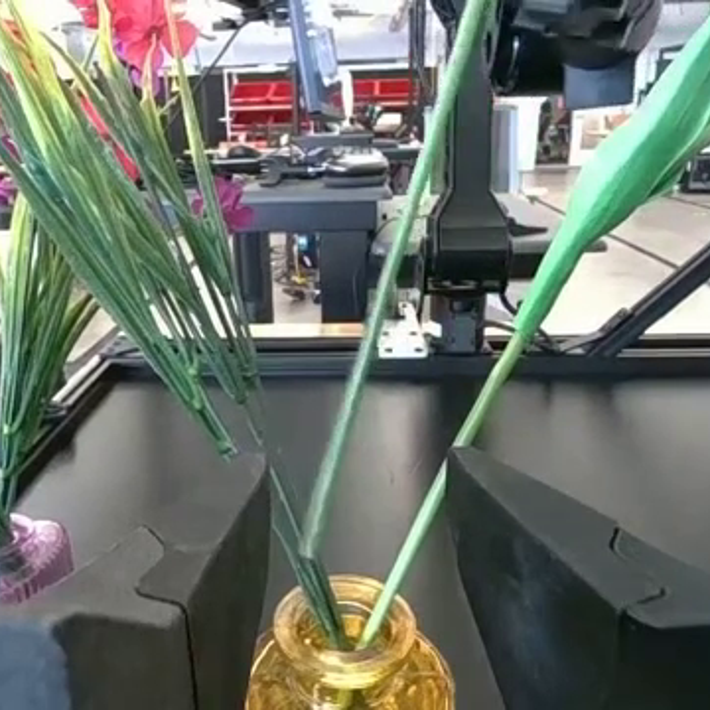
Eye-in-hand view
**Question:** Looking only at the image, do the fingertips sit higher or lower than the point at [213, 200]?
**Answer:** lower

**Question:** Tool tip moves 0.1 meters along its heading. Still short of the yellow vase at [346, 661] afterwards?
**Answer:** no

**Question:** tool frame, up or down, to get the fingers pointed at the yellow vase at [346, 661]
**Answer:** down

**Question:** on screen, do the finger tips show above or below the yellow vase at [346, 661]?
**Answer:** above

